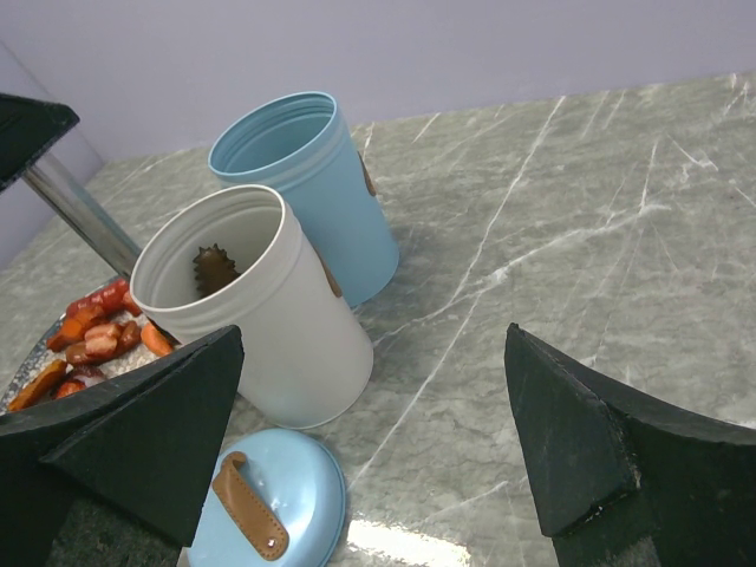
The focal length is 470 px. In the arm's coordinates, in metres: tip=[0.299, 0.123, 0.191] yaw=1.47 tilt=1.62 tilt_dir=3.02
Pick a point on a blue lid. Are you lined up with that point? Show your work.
Blue lid: at (289, 469)
Where the gripper would land if it went straight down: (479, 511)
Error right in the picture ≈ -0.116 m
Error up in the picture ≈ 0.027 m
Picture right, in the arm's axes = (cos(yaw), sin(yaw)) = (cos(1.47), sin(1.47)) = (0.101, 0.995)
Picture up, in the arm's axes = (-sin(yaw), cos(yaw)) = (-0.995, 0.101)
Move = error right * picture right + error up * picture up = -0.116 * (0.101, 0.995) + 0.027 * (-0.995, 0.101) = (-0.039, -0.113) m
New position = tip + move = (0.299, 0.123) + (-0.039, -0.113) = (0.260, 0.010) m
Distance to move = sqrt((-0.039)^2 + (-0.113)^2) = 0.120 m
Lined up (within 0.02 m)? 0.120 >= 0.02, so no
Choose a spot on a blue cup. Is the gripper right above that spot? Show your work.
Blue cup: at (313, 147)
Where the gripper would land if it went straight down: (479, 511)
Error right in the picture ≈ -0.060 m
Error up in the picture ≈ 0.194 m
Picture right, in the arm's axes = (cos(yaw), sin(yaw)) = (cos(1.47), sin(1.47)) = (0.101, 0.995)
Picture up, in the arm's axes = (-sin(yaw), cos(yaw)) = (-0.995, 0.101)
Move = error right * picture right + error up * picture up = -0.060 * (0.101, 0.995) + 0.194 * (-0.995, 0.101) = (-0.199, -0.040) m
New position = tip + move = (0.299, 0.123) + (-0.199, -0.040) = (0.100, 0.083) m
Distance to move = sqrt((-0.199)^2 + (-0.040)^2) = 0.203 m
Lined up (within 0.02 m)? 0.203 >= 0.02, so no
